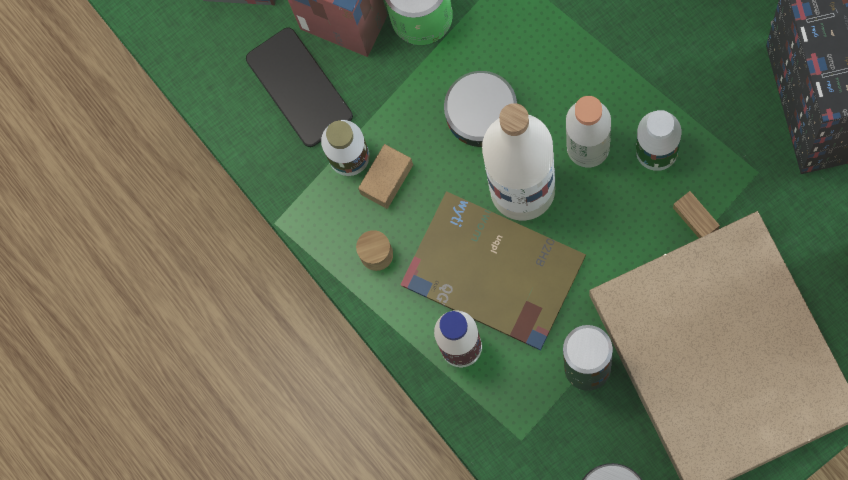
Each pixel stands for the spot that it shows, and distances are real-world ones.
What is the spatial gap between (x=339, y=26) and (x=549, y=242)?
347mm

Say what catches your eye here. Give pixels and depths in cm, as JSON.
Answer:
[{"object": "bottle", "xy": [588, 132], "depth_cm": 223.4}]

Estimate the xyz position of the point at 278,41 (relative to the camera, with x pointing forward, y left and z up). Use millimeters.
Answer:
(2411, 173, 237)

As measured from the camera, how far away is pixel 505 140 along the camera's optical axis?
210.8 centimetres

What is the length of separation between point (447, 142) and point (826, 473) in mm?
911

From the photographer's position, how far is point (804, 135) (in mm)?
2249

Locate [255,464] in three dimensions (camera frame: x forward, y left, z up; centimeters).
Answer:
(300.3, 25.0, -33.3)

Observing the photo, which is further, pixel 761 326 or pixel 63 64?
pixel 63 64

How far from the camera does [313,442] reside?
9.855 feet

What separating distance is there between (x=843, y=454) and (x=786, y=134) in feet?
2.49

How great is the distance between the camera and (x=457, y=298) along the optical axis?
7.625 ft

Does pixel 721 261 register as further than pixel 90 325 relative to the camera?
No

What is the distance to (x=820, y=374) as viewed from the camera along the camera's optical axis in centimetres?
224.5

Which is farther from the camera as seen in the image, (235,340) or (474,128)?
(235,340)

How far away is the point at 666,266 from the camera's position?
2.29m

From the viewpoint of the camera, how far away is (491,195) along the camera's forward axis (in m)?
2.33

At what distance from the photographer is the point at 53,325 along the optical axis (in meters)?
3.07

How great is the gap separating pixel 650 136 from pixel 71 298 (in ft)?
3.80
